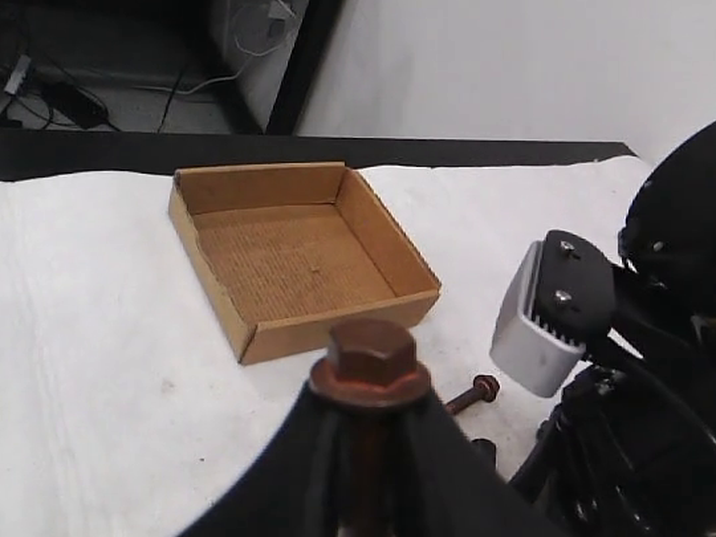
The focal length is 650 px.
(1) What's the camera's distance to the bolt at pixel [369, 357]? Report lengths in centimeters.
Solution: Approximately 10.2 centimeters.
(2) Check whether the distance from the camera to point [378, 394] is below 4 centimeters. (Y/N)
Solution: N.
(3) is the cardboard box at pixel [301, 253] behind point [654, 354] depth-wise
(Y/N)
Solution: Y.
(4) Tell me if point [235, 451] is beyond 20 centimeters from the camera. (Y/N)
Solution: Y.
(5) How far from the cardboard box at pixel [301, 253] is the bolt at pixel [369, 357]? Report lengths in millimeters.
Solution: Somewhere around 420 millimeters.
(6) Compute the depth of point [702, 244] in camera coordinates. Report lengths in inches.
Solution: Close to 8.3 inches.
